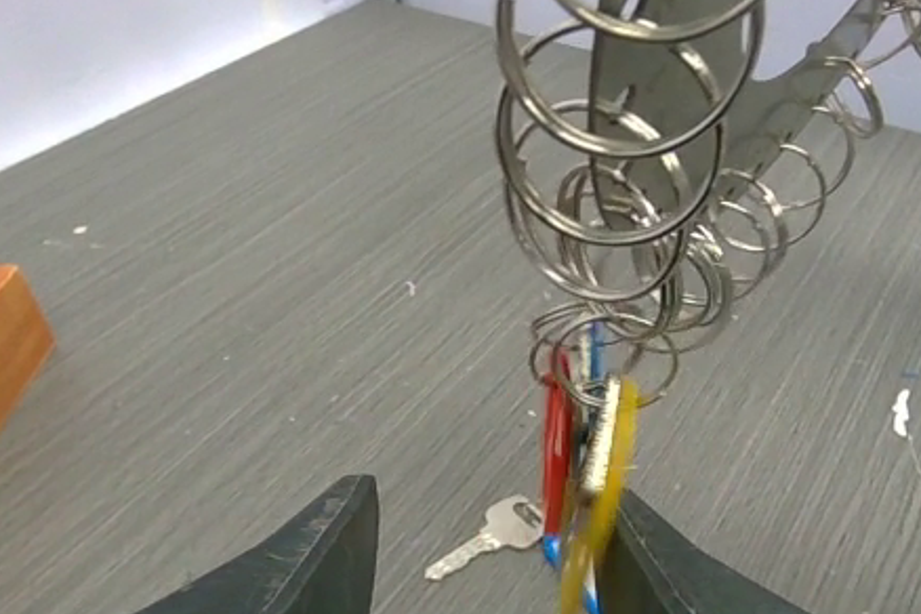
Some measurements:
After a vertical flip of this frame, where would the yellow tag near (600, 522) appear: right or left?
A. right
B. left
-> A
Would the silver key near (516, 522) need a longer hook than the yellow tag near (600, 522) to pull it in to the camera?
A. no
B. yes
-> B
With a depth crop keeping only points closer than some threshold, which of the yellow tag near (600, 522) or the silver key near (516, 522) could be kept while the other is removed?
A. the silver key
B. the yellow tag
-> B
